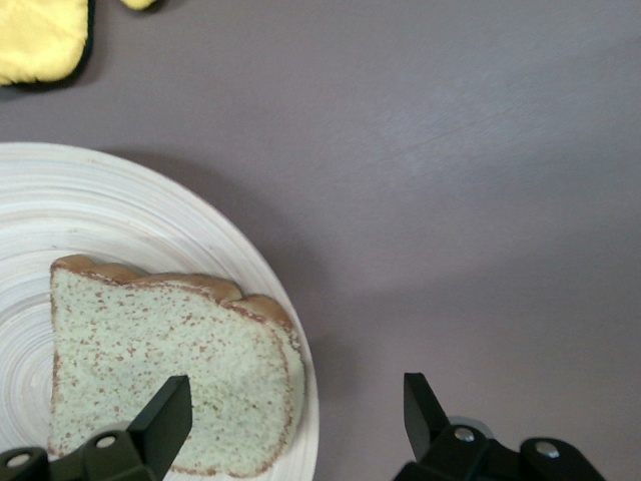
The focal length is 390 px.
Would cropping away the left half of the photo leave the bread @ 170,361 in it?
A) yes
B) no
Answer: B)
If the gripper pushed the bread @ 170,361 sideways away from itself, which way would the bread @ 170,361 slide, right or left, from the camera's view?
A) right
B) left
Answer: B)
